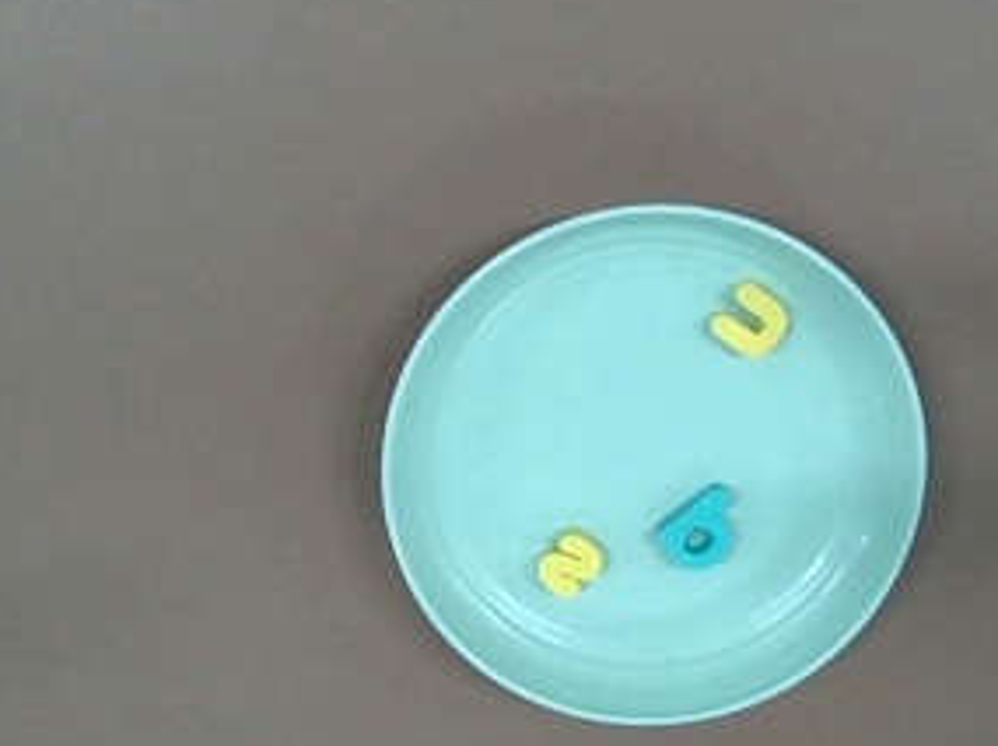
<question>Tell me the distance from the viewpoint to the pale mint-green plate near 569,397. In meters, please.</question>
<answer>0.505 m</answer>
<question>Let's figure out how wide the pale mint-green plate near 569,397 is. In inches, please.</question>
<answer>7.8 in</answer>
